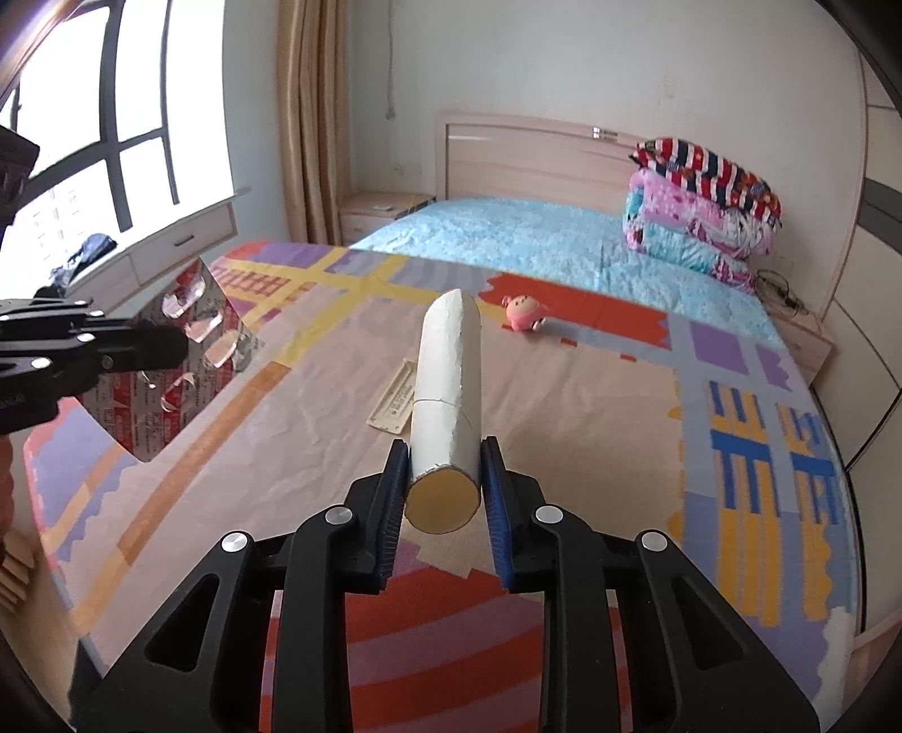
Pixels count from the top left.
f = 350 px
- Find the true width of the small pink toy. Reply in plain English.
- My estimate is 3.3 centimetres.
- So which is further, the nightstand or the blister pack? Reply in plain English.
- the nightstand
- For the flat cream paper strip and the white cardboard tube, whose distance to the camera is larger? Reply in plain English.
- Looks like the flat cream paper strip.
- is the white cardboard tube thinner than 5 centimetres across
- Yes.
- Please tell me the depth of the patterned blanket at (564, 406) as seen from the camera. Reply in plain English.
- Depth: 21.7 centimetres.
